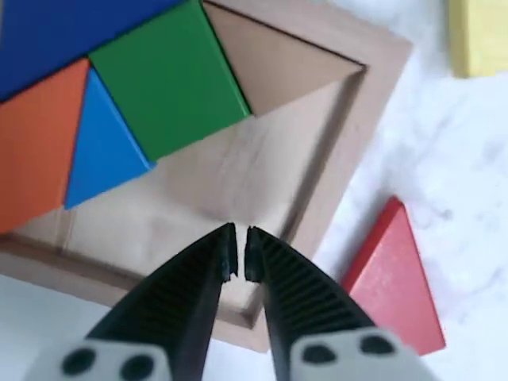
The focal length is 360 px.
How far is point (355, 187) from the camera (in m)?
0.129
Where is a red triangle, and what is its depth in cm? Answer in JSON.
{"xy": [393, 278], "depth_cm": 13.4}
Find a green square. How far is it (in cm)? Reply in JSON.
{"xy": [167, 79], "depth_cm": 11.1}
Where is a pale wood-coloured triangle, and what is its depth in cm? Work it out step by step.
Location: (278, 67)
Edges: (252, 109), (284, 33)
Size in the image = sqrt((284 - 252)**2 + (109 - 33)**2) = 82 px
Actual size ~ 2.5 cm
Distance = focal length * actual size / size in the image = 360 * 2.5 / 82 = 11.0 cm
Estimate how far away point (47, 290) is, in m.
0.146
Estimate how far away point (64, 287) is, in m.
0.137
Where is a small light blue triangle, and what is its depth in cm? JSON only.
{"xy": [103, 143], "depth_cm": 11.9}
